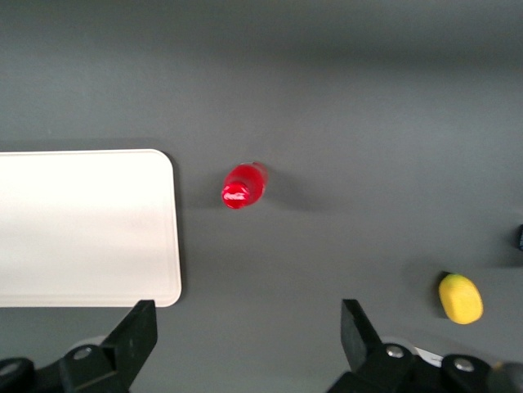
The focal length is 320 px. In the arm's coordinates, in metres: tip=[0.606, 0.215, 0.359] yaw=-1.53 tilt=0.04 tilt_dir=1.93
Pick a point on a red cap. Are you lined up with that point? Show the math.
Red cap: pixel (234, 192)
Going straight down, the gripper lands at: (268, 198)
Gap right in the picture ≈ -0.030 m
Gap up in the picture ≈ 0.031 m
Picture right, in the arm's axes = (cos(yaw), sin(yaw)) = (cos(-1.53), sin(-1.53)) = (0.041, -0.999)
Picture up, in the arm's axes = (-sin(yaw), cos(yaw)) = (0.999, 0.041)
Move = gap right × picture right + gap up × picture up = -0.030 × (0.041, -0.999) + 0.031 × (0.999, 0.041) = (0.030, 0.031) m
Target = tip + move = (0.606, 0.215) + (0.030, 0.031) = (0.636, 0.246) m
Length of the move = √(0.030² + 0.031²) = 0.043 m
Lined up (within 0.02 m)? 0.043 ≥ 0.02, so no
